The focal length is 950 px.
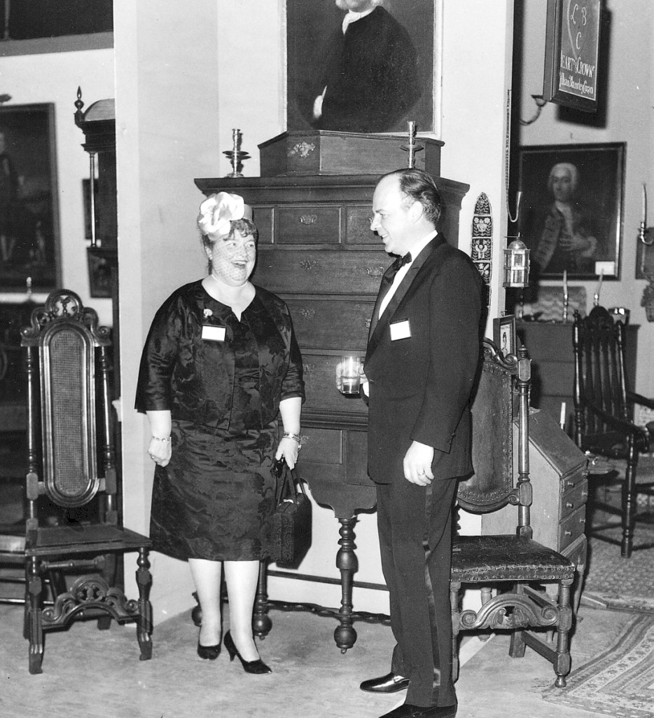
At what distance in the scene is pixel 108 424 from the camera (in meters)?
4.13

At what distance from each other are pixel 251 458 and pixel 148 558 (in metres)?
0.66

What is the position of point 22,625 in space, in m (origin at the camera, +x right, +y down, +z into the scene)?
(-1.36, 1.19, 4.26)

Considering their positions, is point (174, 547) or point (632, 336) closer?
point (174, 547)

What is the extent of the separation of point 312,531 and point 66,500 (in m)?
1.19

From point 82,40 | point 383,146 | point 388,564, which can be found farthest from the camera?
point 82,40

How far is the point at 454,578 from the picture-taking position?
3.41 m

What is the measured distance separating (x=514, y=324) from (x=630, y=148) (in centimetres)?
410

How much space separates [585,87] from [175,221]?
2016 millimetres

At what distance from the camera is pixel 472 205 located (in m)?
4.11

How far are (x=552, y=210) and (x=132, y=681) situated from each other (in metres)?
5.70

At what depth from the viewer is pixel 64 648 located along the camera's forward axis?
3984 mm

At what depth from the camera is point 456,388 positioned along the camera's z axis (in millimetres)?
3049

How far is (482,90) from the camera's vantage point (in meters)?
4.05

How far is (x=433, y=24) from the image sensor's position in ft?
13.4

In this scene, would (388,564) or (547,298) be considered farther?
(547,298)

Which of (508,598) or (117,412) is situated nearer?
(508,598)

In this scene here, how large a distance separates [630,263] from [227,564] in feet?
17.2

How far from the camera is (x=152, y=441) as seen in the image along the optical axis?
12.0ft

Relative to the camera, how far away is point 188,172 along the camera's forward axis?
4.32 meters

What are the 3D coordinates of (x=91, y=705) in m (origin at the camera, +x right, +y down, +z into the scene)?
(-0.85, 1.25, 3.44)

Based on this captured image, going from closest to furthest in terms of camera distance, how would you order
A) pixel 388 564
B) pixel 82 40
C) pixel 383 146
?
pixel 388 564 < pixel 383 146 < pixel 82 40

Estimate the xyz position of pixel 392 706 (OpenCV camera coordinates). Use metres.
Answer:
(0.24, 1.26, 3.46)
